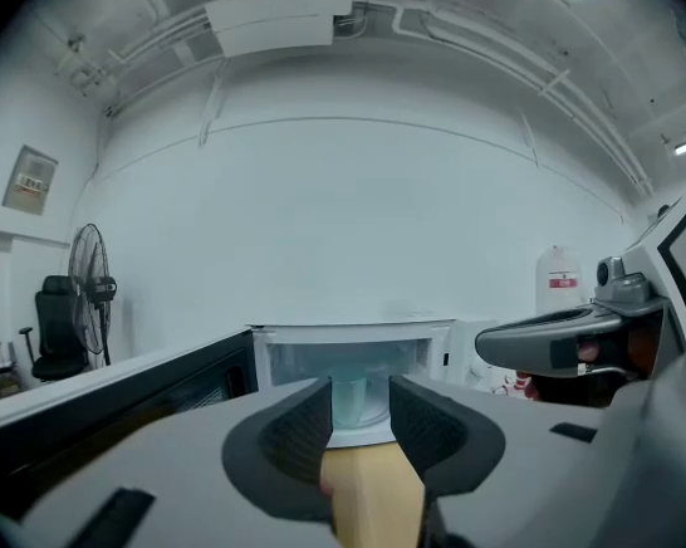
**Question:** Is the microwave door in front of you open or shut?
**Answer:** Open

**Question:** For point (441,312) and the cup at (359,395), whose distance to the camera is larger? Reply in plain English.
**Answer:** Point (441,312) is the more distant one.

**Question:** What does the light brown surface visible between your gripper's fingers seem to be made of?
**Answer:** It seems to be made of wood.

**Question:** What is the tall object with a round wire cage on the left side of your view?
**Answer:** It is a black standing fan.

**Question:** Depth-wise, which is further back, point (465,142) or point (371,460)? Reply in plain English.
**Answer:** It's point (465,142).

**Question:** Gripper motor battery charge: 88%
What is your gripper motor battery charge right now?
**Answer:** 88%

